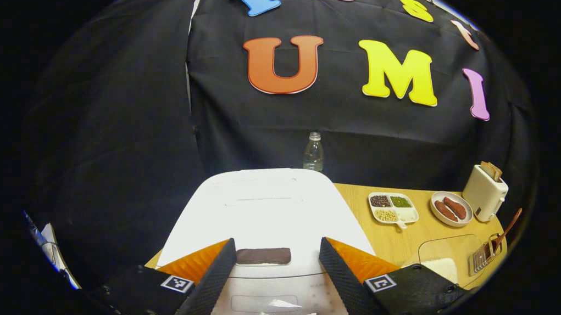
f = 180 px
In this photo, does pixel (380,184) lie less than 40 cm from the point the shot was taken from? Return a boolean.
False
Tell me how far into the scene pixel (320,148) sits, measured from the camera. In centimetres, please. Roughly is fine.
Approximately 48 cm.
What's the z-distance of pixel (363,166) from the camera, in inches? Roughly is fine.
Somewhere near 25 in.
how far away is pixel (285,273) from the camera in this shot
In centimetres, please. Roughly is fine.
Somewhere near 12 cm.
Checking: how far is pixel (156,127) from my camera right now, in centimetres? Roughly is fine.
Around 55 cm.
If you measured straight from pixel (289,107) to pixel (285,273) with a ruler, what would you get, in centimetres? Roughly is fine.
My estimate is 61 cm.
